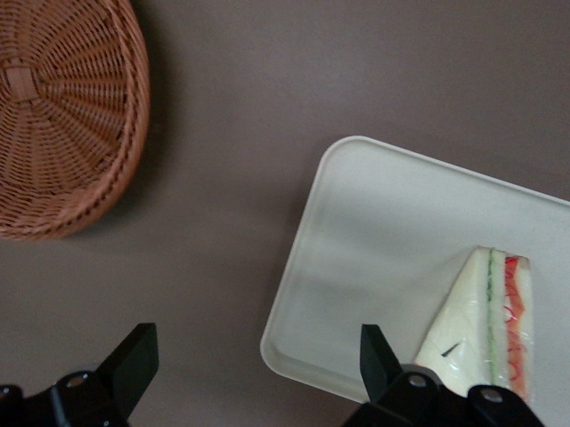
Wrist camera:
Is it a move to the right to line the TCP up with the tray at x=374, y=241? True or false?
True.
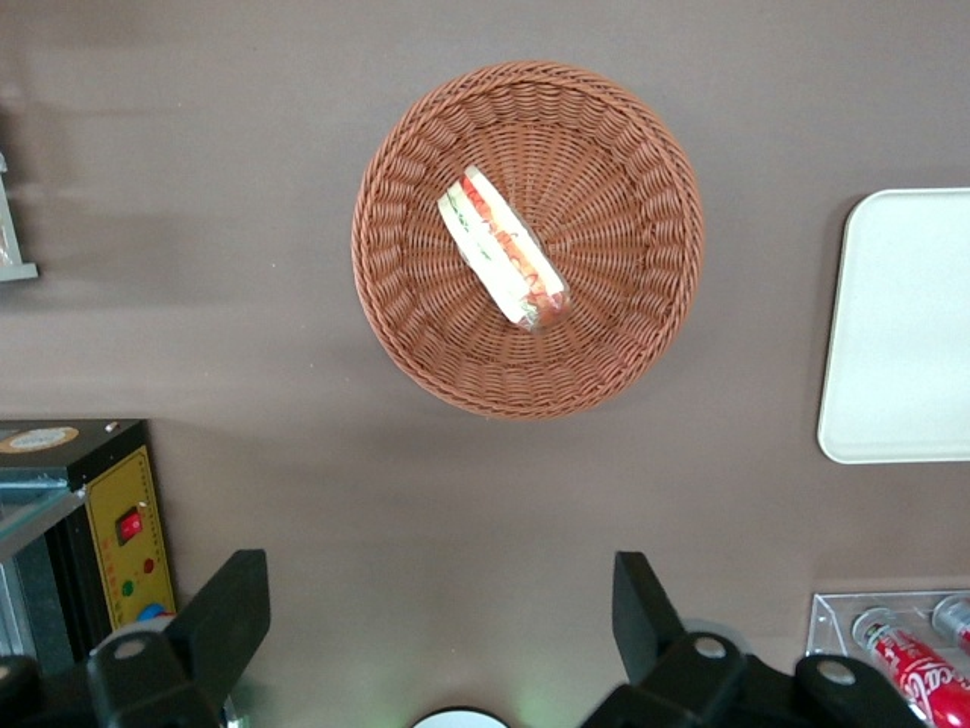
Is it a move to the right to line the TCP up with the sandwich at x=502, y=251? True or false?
True.
